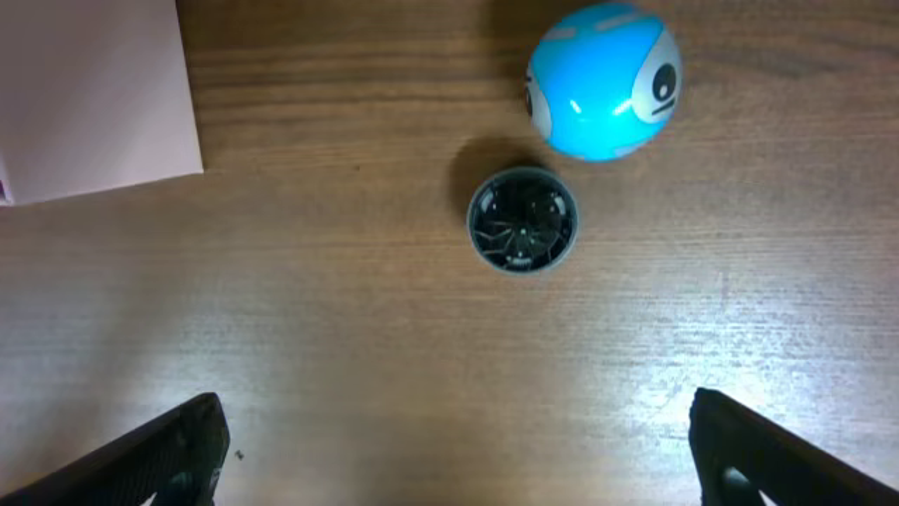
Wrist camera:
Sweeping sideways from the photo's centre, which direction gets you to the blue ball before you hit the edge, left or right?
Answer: Right
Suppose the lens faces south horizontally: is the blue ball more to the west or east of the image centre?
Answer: West
